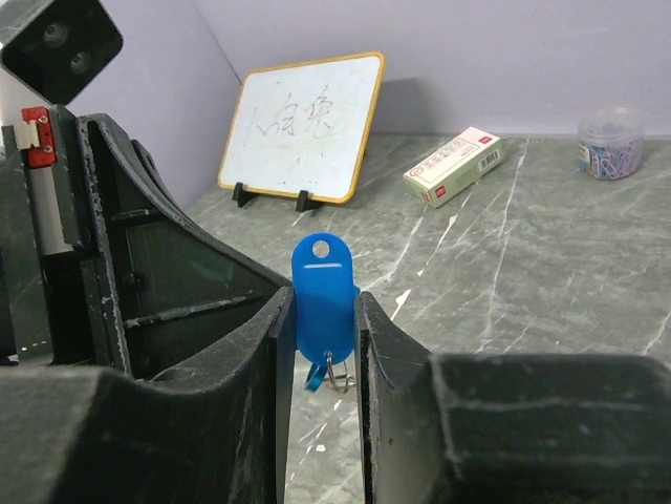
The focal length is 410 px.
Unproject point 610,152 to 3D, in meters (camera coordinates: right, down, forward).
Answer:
(0.271, -0.098, 0.414)

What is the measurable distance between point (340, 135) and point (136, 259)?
0.45 m

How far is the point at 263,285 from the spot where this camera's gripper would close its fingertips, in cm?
3.1

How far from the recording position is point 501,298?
1.255 ft

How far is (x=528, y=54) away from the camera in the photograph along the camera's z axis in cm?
48.8

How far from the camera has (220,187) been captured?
0.78 metres

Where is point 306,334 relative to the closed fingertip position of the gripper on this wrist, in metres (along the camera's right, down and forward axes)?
(-0.010, 0.014, 0.001)

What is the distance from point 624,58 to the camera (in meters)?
0.44

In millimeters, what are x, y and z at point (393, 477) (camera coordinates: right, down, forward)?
(8, 35, 63)

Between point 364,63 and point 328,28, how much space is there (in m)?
0.11

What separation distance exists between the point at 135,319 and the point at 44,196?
5.0 centimetres

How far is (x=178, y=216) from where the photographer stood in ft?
0.50

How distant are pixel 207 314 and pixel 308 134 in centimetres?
48.8

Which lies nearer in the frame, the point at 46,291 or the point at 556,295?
the point at 46,291

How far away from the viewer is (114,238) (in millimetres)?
145

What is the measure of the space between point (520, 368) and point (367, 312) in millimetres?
84

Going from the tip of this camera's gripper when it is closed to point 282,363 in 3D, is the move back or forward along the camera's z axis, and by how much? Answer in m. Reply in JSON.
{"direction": "back", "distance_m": 0.040}

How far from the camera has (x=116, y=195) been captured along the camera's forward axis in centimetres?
15.0

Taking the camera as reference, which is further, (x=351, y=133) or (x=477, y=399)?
(x=351, y=133)

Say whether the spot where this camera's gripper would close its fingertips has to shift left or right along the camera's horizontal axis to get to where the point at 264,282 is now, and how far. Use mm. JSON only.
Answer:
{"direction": "left", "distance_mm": 28}

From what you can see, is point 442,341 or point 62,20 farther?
point 442,341

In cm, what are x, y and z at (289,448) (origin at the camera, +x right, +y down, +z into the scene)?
(-4.7, 17.4, 35.7)

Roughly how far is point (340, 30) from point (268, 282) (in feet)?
1.85

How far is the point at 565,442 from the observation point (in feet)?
0.10

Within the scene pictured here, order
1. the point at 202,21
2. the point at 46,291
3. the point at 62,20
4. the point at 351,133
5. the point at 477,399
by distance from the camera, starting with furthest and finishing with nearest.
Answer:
1. the point at 202,21
2. the point at 351,133
3. the point at 62,20
4. the point at 46,291
5. the point at 477,399

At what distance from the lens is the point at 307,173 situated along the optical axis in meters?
0.59

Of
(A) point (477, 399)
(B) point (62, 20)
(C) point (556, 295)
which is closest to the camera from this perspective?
(A) point (477, 399)
